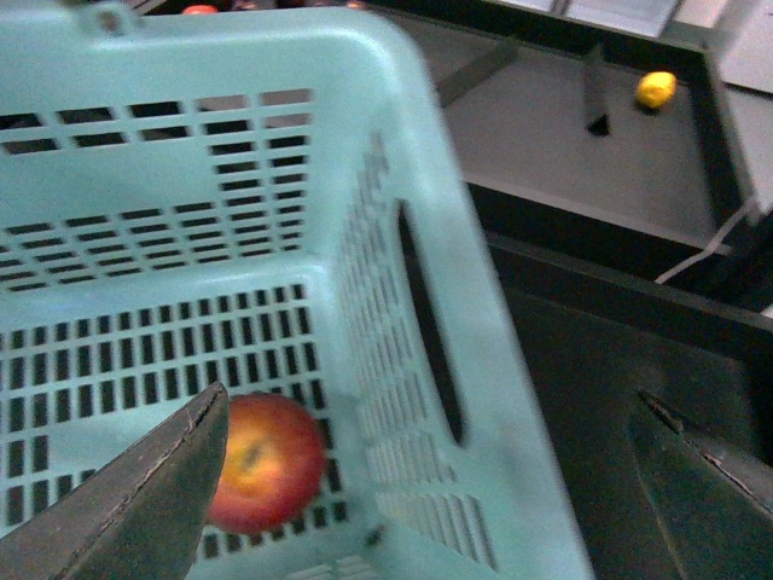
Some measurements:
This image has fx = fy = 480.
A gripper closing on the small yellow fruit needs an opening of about 2.9 inches.
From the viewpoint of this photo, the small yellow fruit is 38.5 inches away.
